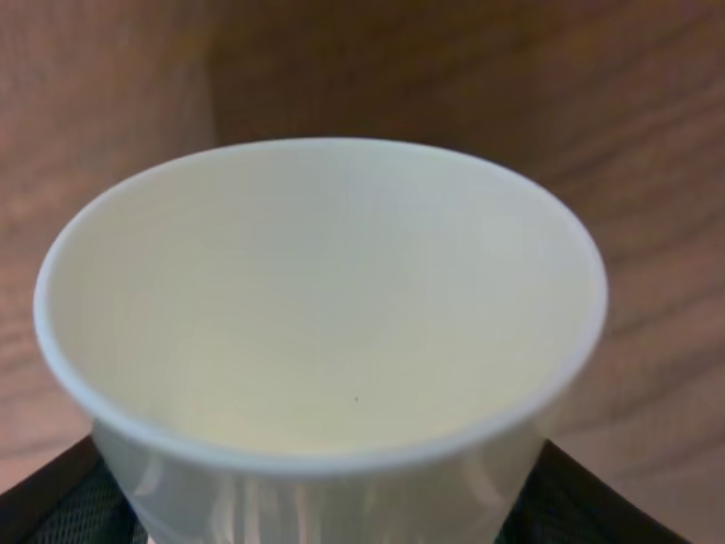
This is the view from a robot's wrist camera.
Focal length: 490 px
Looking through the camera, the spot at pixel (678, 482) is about 14 cm away.
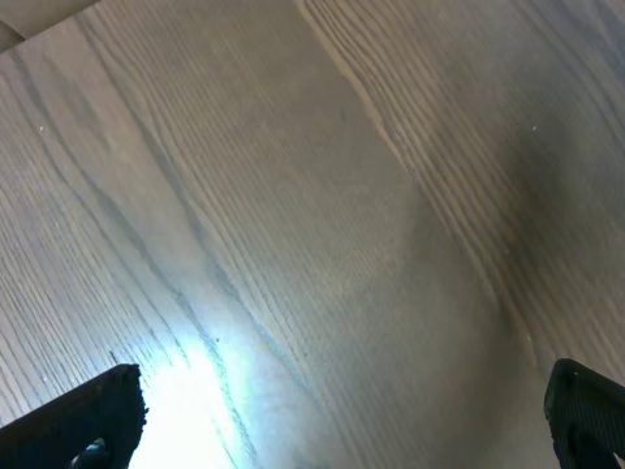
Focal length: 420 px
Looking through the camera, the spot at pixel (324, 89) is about 41 cm away.
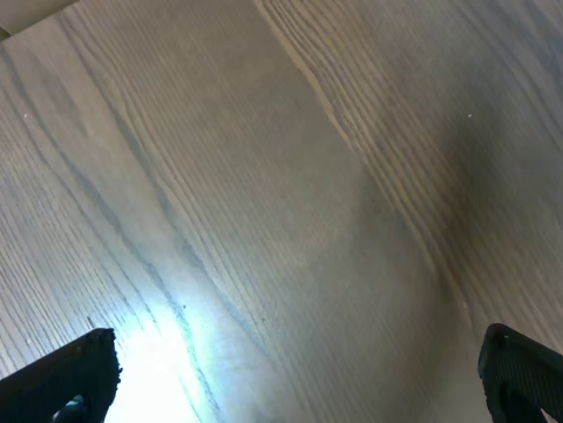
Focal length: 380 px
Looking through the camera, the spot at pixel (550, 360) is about 7 cm away.
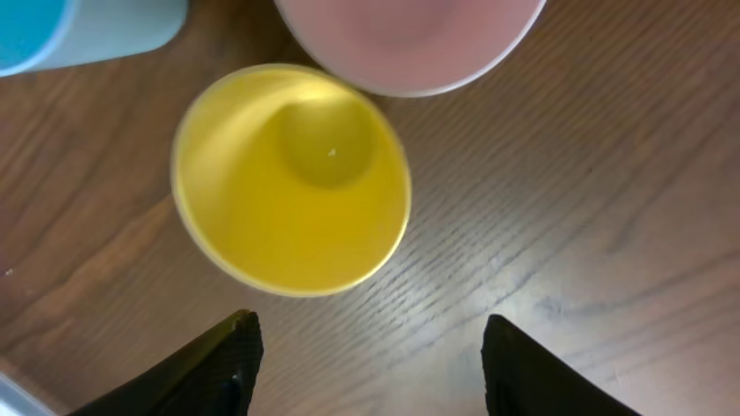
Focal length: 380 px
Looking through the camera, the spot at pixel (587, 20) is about 17 cm away.
